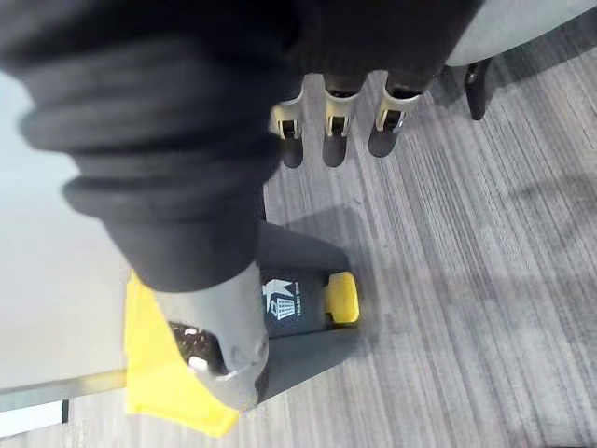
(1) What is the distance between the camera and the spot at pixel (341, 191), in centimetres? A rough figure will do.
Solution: Looks like 83 centimetres.
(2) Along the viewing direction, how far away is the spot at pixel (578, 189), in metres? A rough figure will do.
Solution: It's roughly 0.49 metres from the lens.
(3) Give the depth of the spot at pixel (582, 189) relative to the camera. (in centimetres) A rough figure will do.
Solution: Somewhere near 49 centimetres.
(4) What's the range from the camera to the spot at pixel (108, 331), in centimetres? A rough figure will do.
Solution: Around 56 centimetres.
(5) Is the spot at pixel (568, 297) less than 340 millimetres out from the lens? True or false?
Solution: False.
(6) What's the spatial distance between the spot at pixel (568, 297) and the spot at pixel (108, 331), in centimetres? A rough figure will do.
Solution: ~85 centimetres
